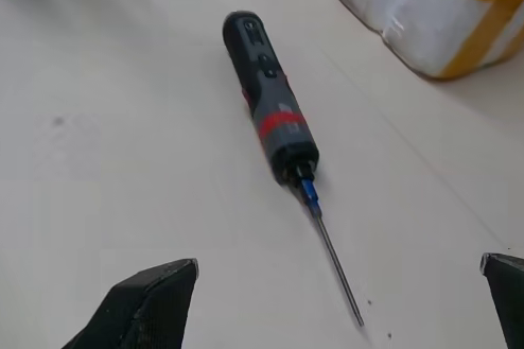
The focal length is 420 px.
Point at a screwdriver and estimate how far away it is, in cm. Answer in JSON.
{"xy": [289, 144], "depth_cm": 26.6}
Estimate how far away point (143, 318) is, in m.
0.071
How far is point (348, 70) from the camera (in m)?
0.379
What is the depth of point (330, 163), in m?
0.311
